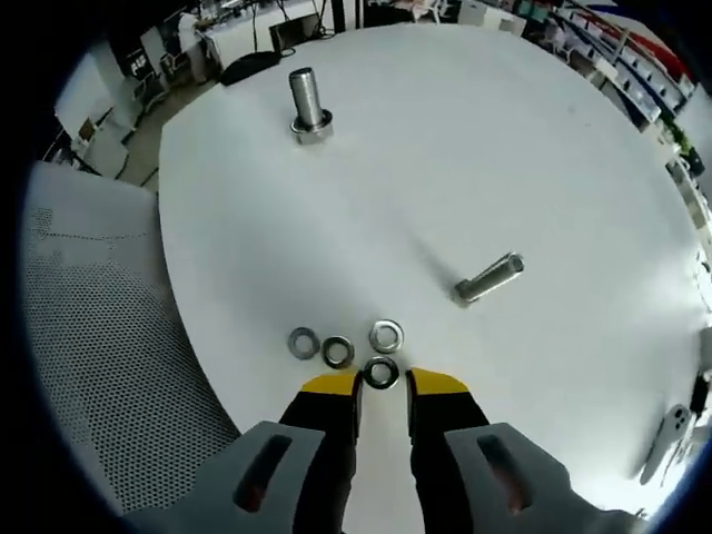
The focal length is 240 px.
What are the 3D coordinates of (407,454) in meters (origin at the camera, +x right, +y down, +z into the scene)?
(0.019, 0.108, 0.103)

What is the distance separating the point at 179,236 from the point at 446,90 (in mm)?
313

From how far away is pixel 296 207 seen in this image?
15.4 centimetres

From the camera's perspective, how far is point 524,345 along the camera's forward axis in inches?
4.78

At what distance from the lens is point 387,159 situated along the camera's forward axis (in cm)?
16.6

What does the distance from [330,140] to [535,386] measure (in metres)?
0.240

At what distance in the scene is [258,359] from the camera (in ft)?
0.401

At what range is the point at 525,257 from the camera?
0.140 metres

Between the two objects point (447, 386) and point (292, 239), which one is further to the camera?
point (292, 239)

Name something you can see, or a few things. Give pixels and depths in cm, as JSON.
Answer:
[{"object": "table", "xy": [534, 135], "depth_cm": 18.6}]

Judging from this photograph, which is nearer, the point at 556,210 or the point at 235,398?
the point at 235,398

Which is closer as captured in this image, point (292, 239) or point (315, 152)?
point (292, 239)

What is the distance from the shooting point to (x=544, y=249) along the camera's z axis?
14.2 cm

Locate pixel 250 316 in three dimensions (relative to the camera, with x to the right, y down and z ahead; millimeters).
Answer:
(-77, 31, 131)

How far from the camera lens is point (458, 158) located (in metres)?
0.168

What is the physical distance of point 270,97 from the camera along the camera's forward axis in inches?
8.25

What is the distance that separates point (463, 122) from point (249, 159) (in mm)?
201

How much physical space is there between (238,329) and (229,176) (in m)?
0.133
